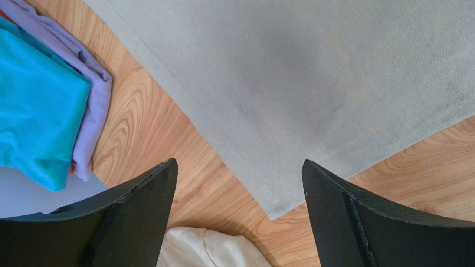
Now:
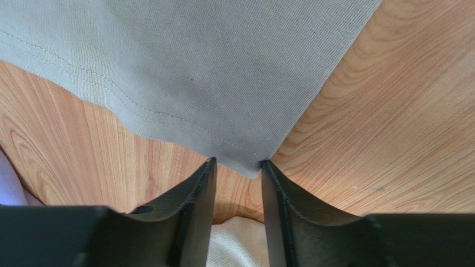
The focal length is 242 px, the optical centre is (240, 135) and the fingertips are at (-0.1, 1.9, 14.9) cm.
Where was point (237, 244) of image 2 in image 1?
[239, 253]
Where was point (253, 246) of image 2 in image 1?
[248, 258]
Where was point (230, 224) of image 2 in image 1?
[238, 238]
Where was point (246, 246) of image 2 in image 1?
[244, 256]
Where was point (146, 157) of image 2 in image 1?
[207, 175]
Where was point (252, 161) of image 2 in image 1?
[273, 204]
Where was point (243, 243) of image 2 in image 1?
[243, 253]
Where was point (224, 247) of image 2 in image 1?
[230, 251]
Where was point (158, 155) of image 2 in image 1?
[216, 177]
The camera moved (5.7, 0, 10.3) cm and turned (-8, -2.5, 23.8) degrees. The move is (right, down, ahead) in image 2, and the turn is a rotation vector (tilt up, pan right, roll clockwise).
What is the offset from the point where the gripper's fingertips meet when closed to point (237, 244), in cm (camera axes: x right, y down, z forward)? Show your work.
Same point in image 1: (239, 253)
Lens distortion: small
Without the rotation = (239, 253) rotated by (8, 2.5, -23.8) degrees = (288, 204)
Disparity in x = 288 - 237 = 51 px
Pixels from centre = 288 - 240 = 48 px
Depth = (focal length × move right - pixels from centre × move ahead) / disparity = (242 × 5.7 - 48 × 10.3) / 51 = (1379.4 - 494.4) / 51 = 885 / 51 = 17.4 cm
Right of the camera = (x - centre x) × depth / focal length = (237 - 240) × 17.4 / 242 = -0.2 cm
Down from the camera = (y - centre y) × depth / focal length = (244 - 135) × 17.4 / 242 = 7.8 cm
Offset = (right, down, depth) - fingertips = (-0.2, 7.8, 17.4) - (-0.1, 1.9, 14.9) = (-0.1, 5.9, 2.5) cm
Would the fingertips close on that exact spot? no
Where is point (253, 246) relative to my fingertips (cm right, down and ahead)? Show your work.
Same point in image 1: (248, 258)
Lens distortion: small
Without the rotation = (248, 258) rotated by (8, 2.5, -23.8) degrees = (298, 205)
Disparity in x = 298 - 253 = 45 px
Pixels from centre = 298 - 240 = 58 px
Depth = (focal length × move right - pixels from centre × move ahead) / disparity = (242 × 5.7 - 58 × 10.3) / 45 = (1379.4 - 597.4) / 45 = 782 / 45 = 17.4 cm
Right of the camera = (x - centre x) × depth / focal length = (253 - 240) × 17.4 / 242 = 0.9 cm
Down from the camera = (y - centre y) × depth / focal length = (246 - 135) × 17.4 / 242 = 8.0 cm
Offset = (right, down, depth) - fingertips = (0.9, 8.0, 17.4) - (-0.1, 1.9, 14.9) = (1.0, 6.1, 2.5) cm
Would the fingertips close on that exact spot? no
